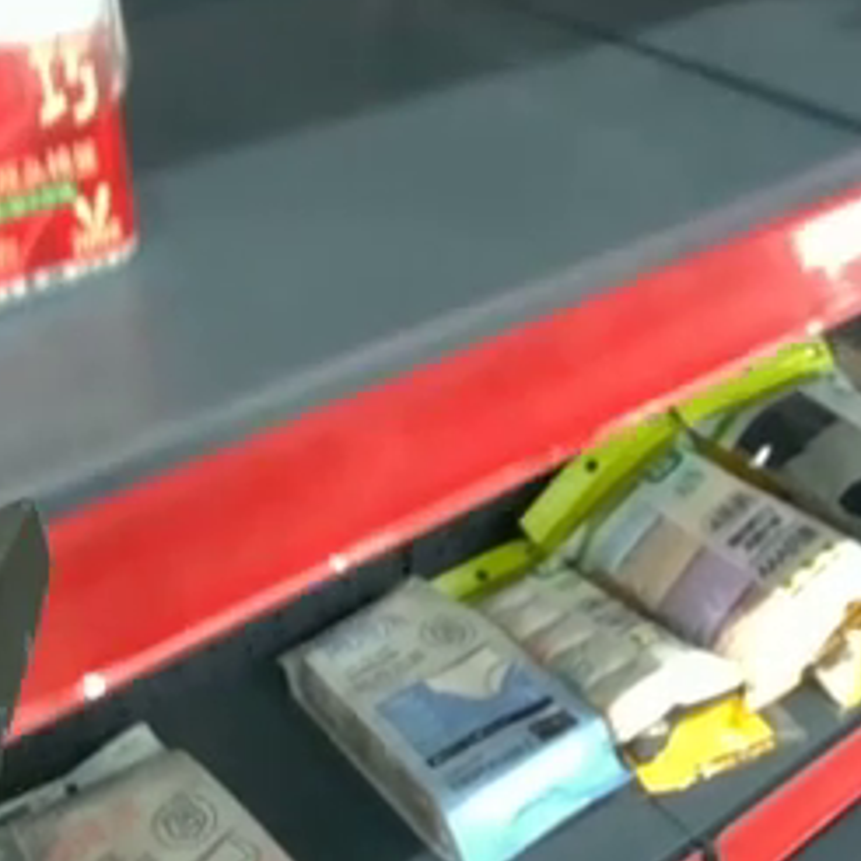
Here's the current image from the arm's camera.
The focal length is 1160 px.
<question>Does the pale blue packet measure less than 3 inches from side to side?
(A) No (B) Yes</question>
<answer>(A) No</answer>
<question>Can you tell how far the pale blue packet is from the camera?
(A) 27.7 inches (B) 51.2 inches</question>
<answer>(A) 27.7 inches</answer>
